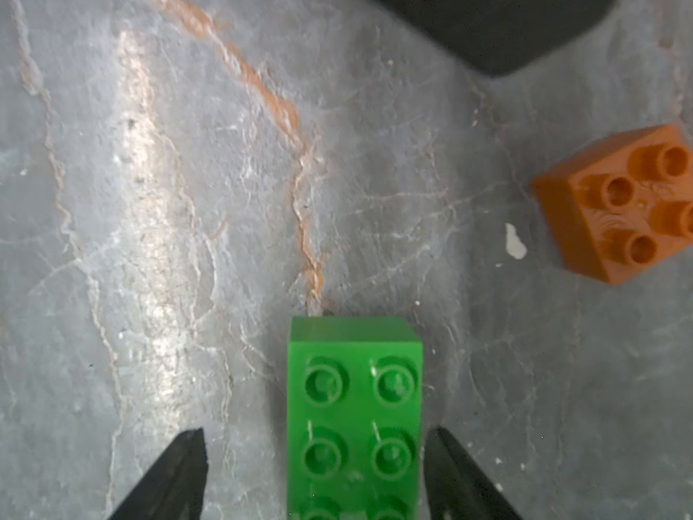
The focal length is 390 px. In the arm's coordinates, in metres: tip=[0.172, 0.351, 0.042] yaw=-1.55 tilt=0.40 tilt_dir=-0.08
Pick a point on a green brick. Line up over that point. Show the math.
Green brick: at (354, 393)
Where the gripper would land: (315, 449)
Error right in the picture ≈ 0.008 m
Error up in the picture ≈ 0.015 m
Picture right, in the arm's axes = (cos(yaw), sin(yaw)) = (cos(-1.55), sin(-1.55)) = (0.021, -1.000)
Picture up, in the arm's axes = (-sin(yaw), cos(yaw)) = (1.000, 0.021)
Move = error right × picture right + error up × picture up = 0.008 × (0.021, -1.000) + 0.015 × (1.000, 0.021) = (0.015, -0.008) m
Goal = tip + move = (0.172, 0.351) + (0.015, -0.008) = (0.187, 0.343) m
Distance to move = √(0.015² + (-0.008)²) = 0.017 m
Lined up already (within 0.02 m)? 0.017 < 0.02, so yes
